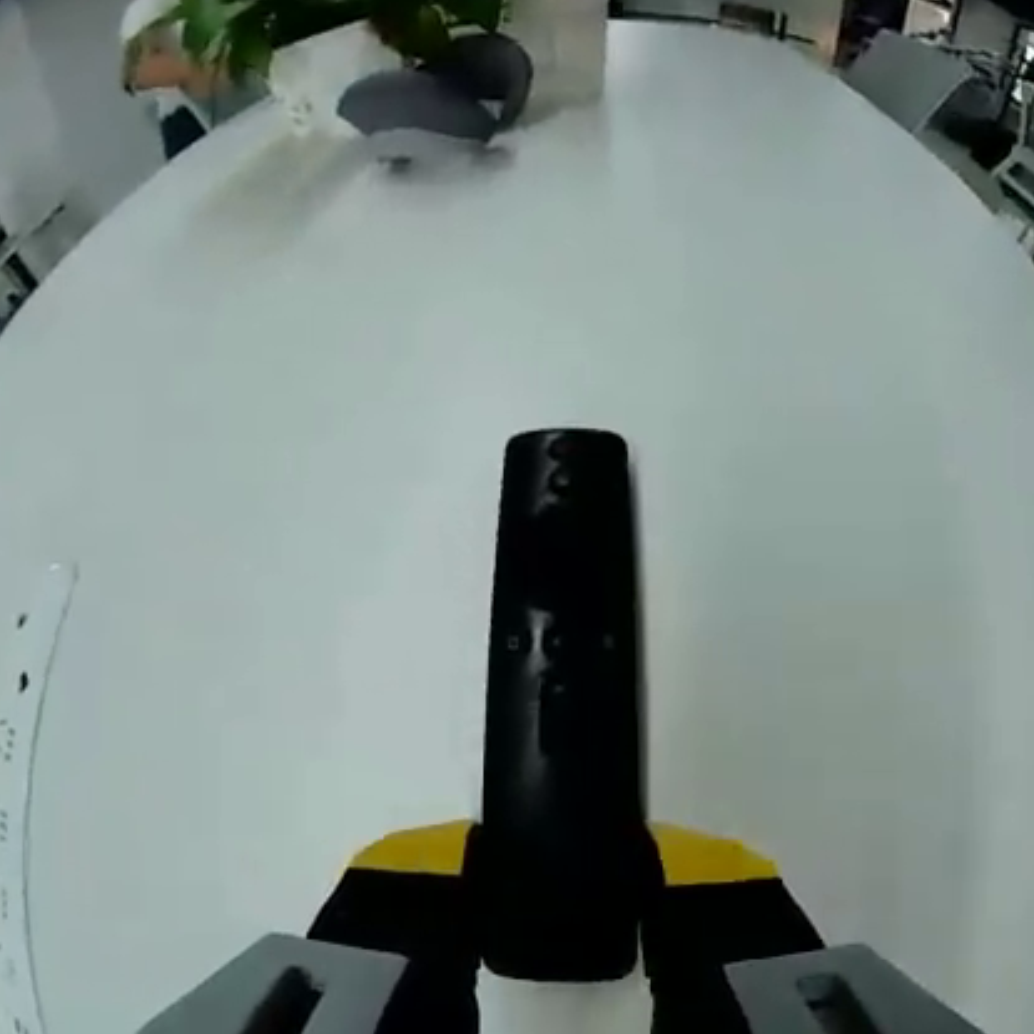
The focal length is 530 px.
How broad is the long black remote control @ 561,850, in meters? 0.036 m
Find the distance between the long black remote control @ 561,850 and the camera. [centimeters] 10.3 cm
